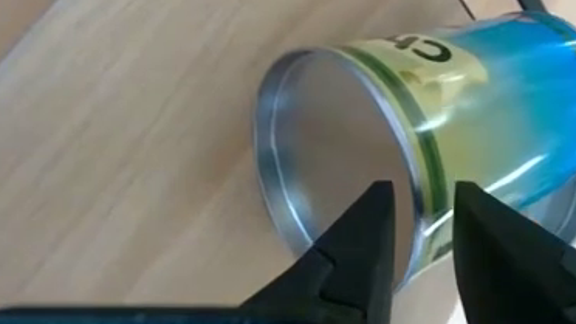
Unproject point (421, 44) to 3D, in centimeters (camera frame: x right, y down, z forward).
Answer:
(3.6, -3.2, 13.0)

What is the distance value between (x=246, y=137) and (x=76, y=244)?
0.171 feet

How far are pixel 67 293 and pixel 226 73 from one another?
69 millimetres

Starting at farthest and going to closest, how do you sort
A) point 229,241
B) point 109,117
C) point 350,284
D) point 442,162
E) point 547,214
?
point 547,214
point 229,241
point 109,117
point 442,162
point 350,284

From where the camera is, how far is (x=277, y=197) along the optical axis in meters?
0.161

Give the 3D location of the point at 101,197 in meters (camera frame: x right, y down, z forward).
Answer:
(-0.046, 0.009, 0.135)

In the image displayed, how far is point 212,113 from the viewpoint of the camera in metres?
0.147

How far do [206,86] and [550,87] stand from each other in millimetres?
97

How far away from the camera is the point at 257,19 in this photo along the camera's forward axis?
150 millimetres

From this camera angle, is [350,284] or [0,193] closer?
[350,284]

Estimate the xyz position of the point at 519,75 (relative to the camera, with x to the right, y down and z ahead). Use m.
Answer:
(0.064, -0.024, 0.129)

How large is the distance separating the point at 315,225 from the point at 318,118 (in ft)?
0.118

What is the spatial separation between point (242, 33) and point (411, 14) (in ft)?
0.234

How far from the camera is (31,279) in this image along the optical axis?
129mm

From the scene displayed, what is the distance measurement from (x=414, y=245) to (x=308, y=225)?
0.175 feet

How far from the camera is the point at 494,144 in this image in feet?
0.396

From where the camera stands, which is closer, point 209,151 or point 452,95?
point 452,95

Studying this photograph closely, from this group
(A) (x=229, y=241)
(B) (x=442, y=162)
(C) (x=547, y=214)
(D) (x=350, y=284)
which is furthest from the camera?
(C) (x=547, y=214)

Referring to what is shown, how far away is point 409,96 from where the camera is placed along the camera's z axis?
0.114m

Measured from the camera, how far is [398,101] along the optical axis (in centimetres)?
11.2

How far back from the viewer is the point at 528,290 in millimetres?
64

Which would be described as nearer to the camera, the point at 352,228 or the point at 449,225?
the point at 352,228

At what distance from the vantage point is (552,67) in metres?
0.135
